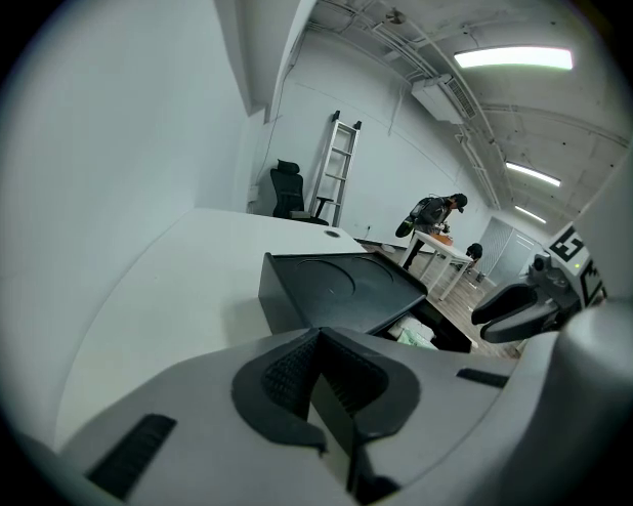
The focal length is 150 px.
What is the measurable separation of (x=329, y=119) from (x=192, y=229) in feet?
7.808

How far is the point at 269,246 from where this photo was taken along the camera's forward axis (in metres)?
0.383

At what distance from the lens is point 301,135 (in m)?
1.799

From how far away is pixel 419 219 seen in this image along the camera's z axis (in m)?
2.016

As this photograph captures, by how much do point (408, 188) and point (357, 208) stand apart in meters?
1.237

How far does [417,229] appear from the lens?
6.776ft

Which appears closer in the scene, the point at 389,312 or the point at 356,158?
the point at 389,312

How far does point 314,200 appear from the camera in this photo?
6.918 feet

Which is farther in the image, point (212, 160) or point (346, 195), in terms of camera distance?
point (346, 195)

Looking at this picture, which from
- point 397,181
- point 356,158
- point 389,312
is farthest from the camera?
point 397,181

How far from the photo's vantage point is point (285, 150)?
183.2 centimetres

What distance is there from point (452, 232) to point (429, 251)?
1.046 metres

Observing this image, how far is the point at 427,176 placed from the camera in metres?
2.717

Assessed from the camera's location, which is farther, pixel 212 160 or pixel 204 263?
pixel 212 160

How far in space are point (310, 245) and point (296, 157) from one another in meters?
1.982

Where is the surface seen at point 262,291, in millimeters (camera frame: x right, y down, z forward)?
(-75, 54, 207)

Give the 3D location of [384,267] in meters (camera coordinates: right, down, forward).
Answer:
(0.123, 0.027, 0.265)

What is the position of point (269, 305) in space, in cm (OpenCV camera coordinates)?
(-5.9, 6.7, 18.6)

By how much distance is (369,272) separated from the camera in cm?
22.1

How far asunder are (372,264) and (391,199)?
3064 millimetres

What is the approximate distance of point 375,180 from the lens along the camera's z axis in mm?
2465

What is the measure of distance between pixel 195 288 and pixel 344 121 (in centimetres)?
263.8

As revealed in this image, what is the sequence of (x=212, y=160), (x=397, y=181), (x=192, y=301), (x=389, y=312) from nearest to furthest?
1. (x=389, y=312)
2. (x=192, y=301)
3. (x=212, y=160)
4. (x=397, y=181)
